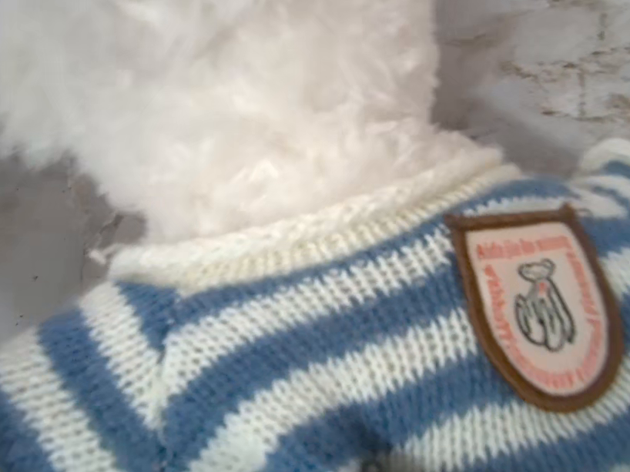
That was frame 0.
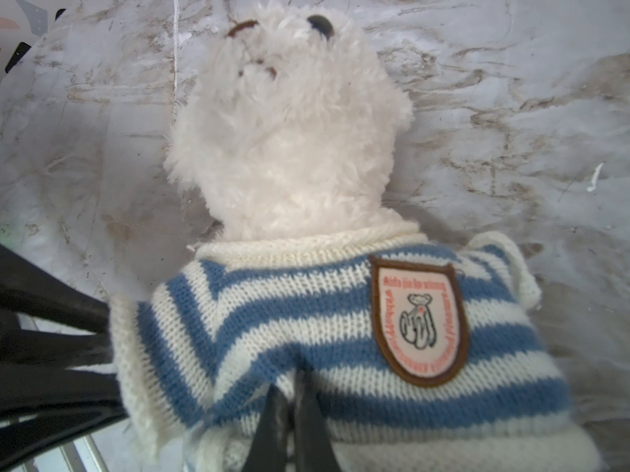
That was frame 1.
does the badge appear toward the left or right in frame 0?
right

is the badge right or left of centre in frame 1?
right

